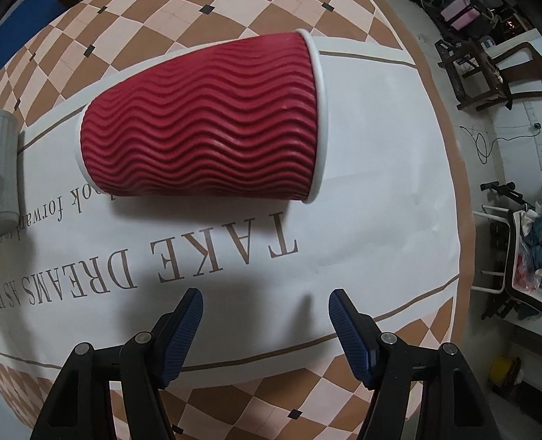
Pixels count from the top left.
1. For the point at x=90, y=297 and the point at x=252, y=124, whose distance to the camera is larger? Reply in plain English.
Of the point at x=90, y=297 and the point at x=252, y=124, the more remote from the camera is the point at x=90, y=297.
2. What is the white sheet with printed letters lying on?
The white sheet is lying on a surface with a brown and cream checkered pattern.
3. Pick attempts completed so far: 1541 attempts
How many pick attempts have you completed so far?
I have completed 1541 pick attempts so far.
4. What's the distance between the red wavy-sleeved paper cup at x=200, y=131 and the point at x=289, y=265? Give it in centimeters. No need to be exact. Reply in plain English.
Between the red wavy-sleeved paper cup at x=200, y=131 and the point at x=289, y=265, the distance is 10 cm.
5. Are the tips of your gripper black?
Yes, both of my gripper's tips are black.
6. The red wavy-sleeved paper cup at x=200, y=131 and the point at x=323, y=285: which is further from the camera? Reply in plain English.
Of the two, the red wavy-sleeved paper cup at x=200, y=131 and the point at x=323, y=285, the farther is the point at x=323, y=285.
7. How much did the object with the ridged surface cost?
I can't tell its price from the photo.
